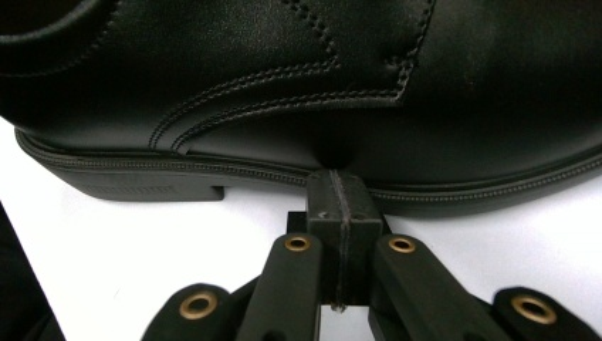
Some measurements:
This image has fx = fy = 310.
1. Locate a glossy black leather dress shoe with one point.
(305, 91)
2. Given the point at (233, 43) and the point at (36, 240), return the one farther from the camera.
That's the point at (36, 240).
